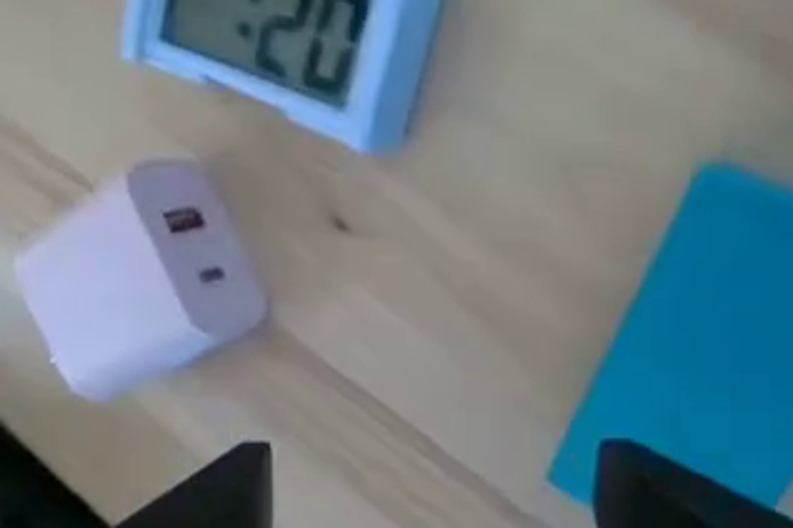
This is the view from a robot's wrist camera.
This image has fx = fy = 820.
Operator: If the robot pushed the small white charger cube at <133, 281> sideways toward the flat teal rectangle block at <746, 369>, would it push to the right or left, as seen by the camera?
Robot: Right.
Operator: With zero at the image's left edge, would a horizontal ruler reading at the flat teal rectangle block at <746, 369> exceed one at the small white charger cube at <133, 281>?
Robot: Yes.
